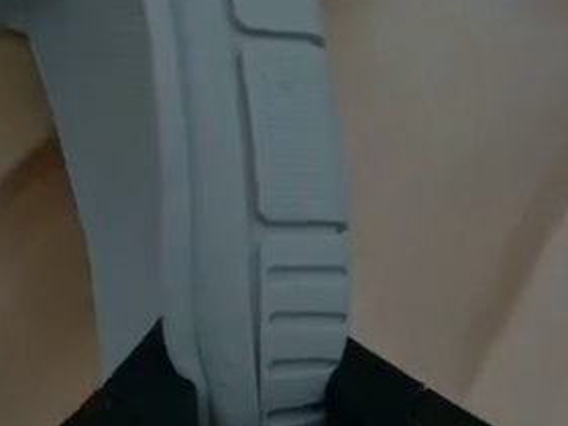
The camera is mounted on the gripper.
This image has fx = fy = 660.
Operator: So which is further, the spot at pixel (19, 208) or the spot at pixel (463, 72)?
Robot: the spot at pixel (463, 72)
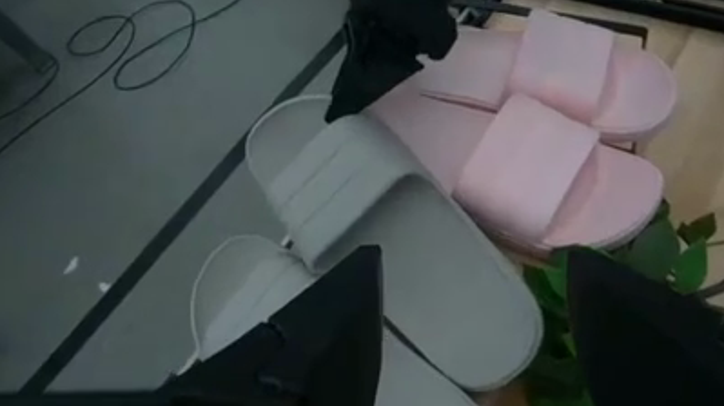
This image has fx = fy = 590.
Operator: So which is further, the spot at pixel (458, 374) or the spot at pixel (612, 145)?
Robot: the spot at pixel (612, 145)
